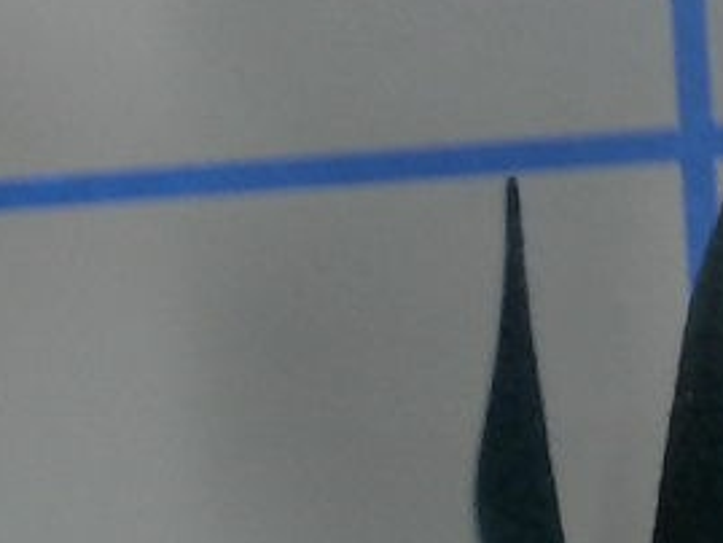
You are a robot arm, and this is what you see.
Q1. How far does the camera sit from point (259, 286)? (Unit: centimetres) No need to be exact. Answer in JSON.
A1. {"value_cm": 40}

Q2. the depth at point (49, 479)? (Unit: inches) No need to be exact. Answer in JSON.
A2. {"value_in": 16}

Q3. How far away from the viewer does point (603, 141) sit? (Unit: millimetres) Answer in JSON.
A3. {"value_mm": 370}

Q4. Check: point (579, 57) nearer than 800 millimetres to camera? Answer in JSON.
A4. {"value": true}

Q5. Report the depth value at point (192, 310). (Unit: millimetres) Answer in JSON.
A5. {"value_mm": 402}

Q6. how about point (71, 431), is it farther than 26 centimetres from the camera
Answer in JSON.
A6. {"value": true}

